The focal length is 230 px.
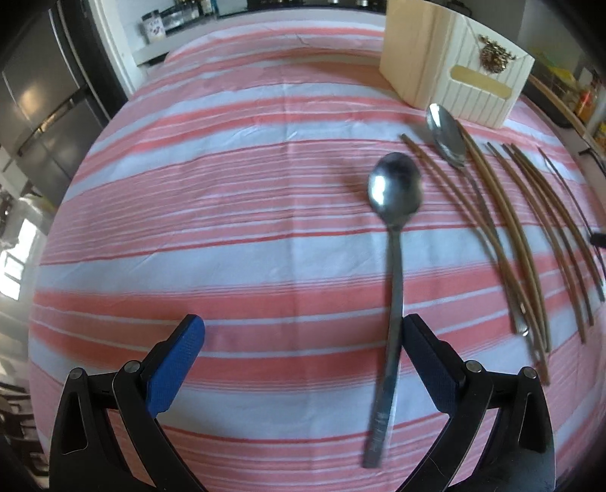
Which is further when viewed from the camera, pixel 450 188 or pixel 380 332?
pixel 450 188

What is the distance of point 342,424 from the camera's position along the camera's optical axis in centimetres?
8.6

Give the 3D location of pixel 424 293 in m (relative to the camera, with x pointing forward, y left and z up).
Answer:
(0.112, -0.067, -0.023)

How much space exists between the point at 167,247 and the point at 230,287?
0.052m

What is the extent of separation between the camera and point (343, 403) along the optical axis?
0.091 meters

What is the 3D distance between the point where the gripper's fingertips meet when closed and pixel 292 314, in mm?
20

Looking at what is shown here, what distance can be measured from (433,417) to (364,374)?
0.160ft

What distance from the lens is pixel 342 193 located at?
14.1cm

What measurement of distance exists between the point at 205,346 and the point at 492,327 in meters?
0.164

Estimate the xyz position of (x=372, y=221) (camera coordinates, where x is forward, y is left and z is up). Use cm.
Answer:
(13.2, -4.2, 1.7)

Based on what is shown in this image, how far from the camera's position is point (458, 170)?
5.91 inches

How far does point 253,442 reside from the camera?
8.3cm

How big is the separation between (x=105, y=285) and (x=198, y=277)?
0.079 meters

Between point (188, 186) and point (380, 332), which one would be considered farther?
point (188, 186)

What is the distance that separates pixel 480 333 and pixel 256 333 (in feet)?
0.413

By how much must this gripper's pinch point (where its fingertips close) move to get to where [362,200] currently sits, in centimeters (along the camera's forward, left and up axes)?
(0.8, -3.8, 6.6)

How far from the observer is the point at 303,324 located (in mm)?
109

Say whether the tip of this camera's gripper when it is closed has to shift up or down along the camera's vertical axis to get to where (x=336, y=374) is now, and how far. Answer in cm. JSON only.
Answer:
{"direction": "down", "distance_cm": 2.3}

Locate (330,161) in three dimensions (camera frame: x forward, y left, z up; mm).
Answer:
(153, -20, 62)

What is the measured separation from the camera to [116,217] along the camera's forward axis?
0.144m

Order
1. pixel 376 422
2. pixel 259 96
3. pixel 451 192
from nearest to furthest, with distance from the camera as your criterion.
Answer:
pixel 376 422 < pixel 451 192 < pixel 259 96

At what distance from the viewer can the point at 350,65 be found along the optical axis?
0.769 ft

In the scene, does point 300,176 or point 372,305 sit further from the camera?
point 300,176

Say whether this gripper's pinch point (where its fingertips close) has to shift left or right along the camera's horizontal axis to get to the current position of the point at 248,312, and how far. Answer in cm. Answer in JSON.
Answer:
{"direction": "left", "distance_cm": 2.6}

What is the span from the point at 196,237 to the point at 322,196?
8.1cm

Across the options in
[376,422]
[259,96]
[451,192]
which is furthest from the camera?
[259,96]

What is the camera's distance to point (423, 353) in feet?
0.262
